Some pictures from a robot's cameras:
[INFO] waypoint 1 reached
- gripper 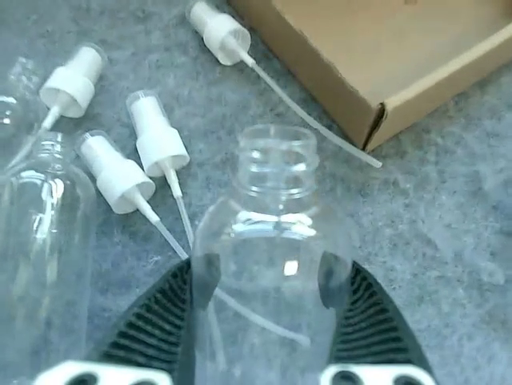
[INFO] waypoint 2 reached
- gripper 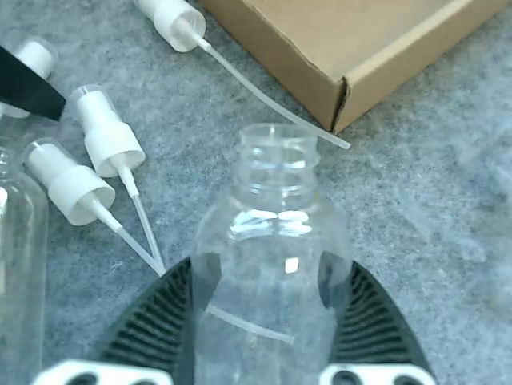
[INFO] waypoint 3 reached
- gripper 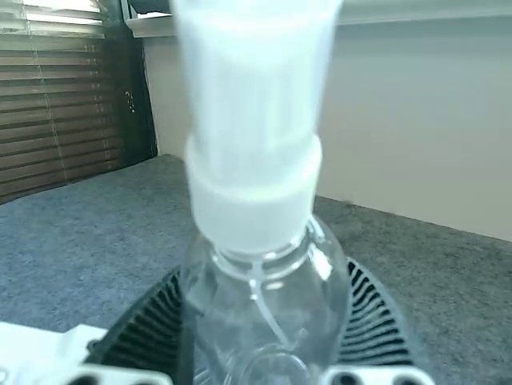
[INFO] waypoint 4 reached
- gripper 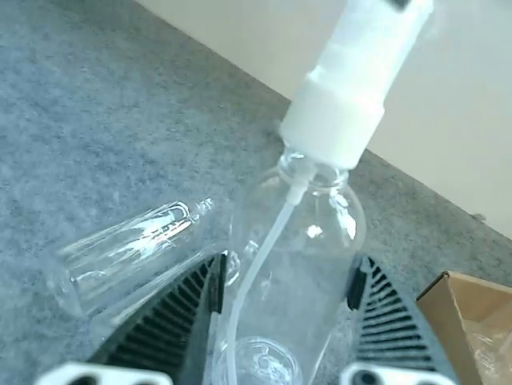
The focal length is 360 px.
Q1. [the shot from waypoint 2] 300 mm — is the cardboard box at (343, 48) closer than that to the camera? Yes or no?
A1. Yes.

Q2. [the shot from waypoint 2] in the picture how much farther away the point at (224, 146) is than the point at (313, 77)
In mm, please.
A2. The gap is 26 mm.

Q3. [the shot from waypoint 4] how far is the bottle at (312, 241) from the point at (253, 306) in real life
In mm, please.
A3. Straight line: 31 mm.

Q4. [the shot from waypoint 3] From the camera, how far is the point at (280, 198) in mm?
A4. 84 mm, roughly.

